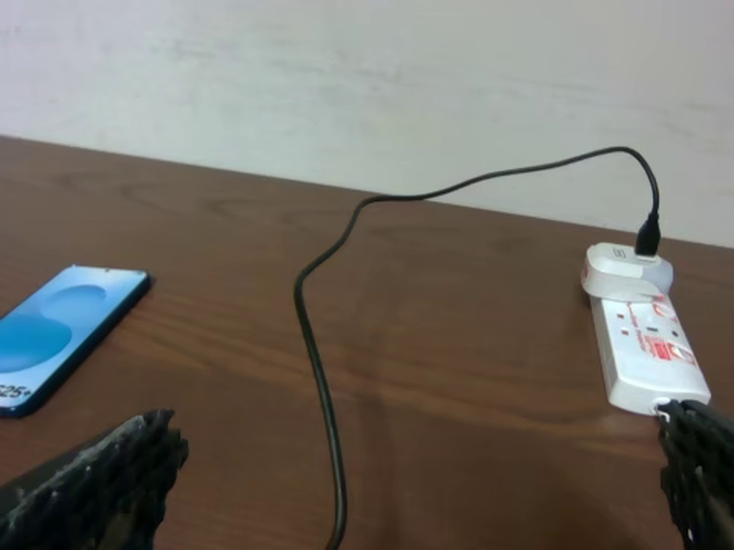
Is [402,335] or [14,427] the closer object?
[14,427]

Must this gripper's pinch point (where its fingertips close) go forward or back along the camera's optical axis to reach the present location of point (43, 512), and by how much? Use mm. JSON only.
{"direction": "back", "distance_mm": 27}

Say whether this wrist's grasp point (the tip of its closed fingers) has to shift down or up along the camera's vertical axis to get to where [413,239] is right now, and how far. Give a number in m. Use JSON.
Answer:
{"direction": "up", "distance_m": 0.073}

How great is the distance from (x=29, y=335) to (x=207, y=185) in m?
0.314

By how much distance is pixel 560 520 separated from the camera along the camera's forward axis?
0.257 metres

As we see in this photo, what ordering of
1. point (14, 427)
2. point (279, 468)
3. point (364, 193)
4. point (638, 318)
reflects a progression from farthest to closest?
point (364, 193)
point (638, 318)
point (14, 427)
point (279, 468)

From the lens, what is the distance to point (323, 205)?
0.596 metres

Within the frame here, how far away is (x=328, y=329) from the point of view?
39.6cm

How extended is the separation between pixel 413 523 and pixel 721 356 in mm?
293

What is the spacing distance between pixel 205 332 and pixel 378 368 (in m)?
0.137

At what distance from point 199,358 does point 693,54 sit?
545 mm

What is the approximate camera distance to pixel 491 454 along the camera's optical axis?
0.966 feet

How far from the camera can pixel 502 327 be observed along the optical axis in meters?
0.401

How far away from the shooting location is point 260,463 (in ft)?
0.945

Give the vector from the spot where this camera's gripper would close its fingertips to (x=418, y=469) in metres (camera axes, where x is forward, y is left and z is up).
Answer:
(0.190, -0.022, -0.078)

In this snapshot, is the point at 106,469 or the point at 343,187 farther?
the point at 343,187

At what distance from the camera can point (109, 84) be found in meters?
0.656

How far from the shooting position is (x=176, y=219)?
0.554m

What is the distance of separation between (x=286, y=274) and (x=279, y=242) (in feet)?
0.209

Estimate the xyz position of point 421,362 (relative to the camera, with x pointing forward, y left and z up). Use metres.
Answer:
(0.364, -0.041, -0.065)

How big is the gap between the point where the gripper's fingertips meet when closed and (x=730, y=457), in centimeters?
5.4

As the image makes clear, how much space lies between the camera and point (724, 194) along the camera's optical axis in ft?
1.737

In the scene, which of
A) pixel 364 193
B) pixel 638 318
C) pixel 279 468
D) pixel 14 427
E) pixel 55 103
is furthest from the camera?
pixel 55 103

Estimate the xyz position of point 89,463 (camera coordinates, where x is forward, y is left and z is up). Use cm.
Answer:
(7.7, 4.1, -2.8)

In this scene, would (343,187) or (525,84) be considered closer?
(525,84)

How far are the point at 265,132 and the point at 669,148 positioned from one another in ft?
1.564

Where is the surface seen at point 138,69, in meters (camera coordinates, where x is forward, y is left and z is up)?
(0.636, 0.282, 0.255)
